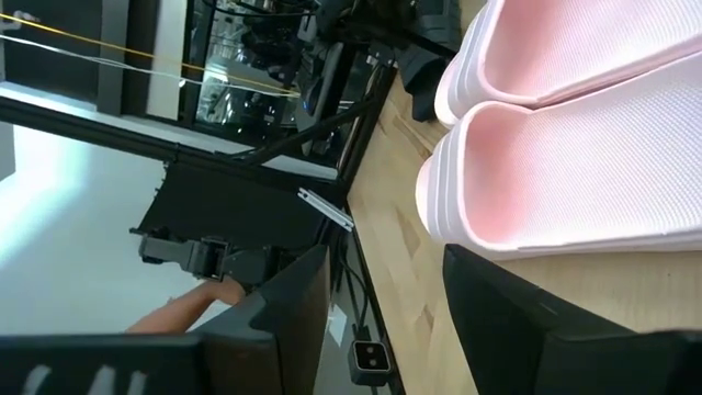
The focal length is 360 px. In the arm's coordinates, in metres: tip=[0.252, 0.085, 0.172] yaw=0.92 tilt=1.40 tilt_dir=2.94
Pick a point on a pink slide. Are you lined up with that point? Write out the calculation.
Pink slide: at (568, 177)
Spot straight below the gripper: (697, 327)
Error right in the picture ≈ -0.002 m
Error up in the picture ≈ 0.080 m
Picture right, in the arm's axes = (cos(yaw), sin(yaw)) = (cos(0.92), sin(0.92)) = (0.606, 0.796)
Picture up, in the arm's axes = (-sin(yaw), cos(yaw)) = (-0.796, 0.606)
Move = error right × picture right + error up × picture up = -0.002 × (0.606, 0.796) + 0.080 × (-0.796, 0.606) = (-0.065, 0.047) m
New position = tip + move = (0.252, 0.085) + (-0.065, 0.047) = (0.187, 0.132) m
Distance to move = √((-0.065)² + 0.047²) = 0.080 m
Lined up (within 0.02 m)? 0.080 ≥ 0.02, so no
